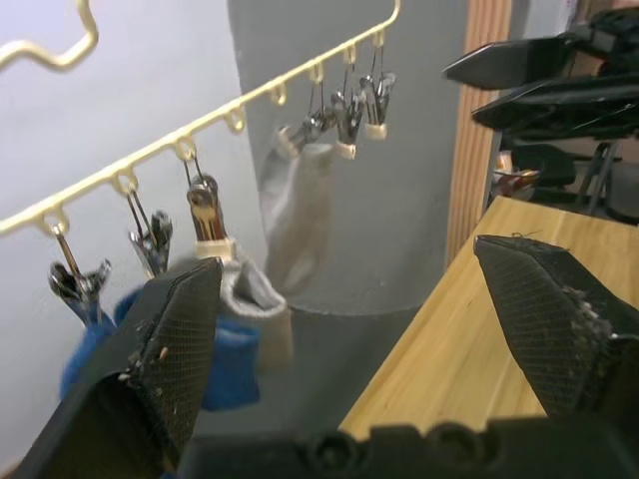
For the spot at pixel <577, 406> versus the spot at pixel <413, 415>, closer to the camera is the spot at pixel <577, 406>.
Between the spot at pixel <413, 415> and the spot at pixel <577, 406>, the distance is 28 cm.
The distance from the camera to the spot at pixel <193, 268> comes out to 9 cm.
The straight-line distance between the spot at pixel <427, 396> and the spot at pixel <512, 334> is 27 cm.
The spot at pixel <512, 334> and the spot at pixel <549, 220> differ in depth, and the closer of them is the spot at pixel <512, 334>.
Measured from the camera, the spot at pixel <427, 396> is 33 cm away.
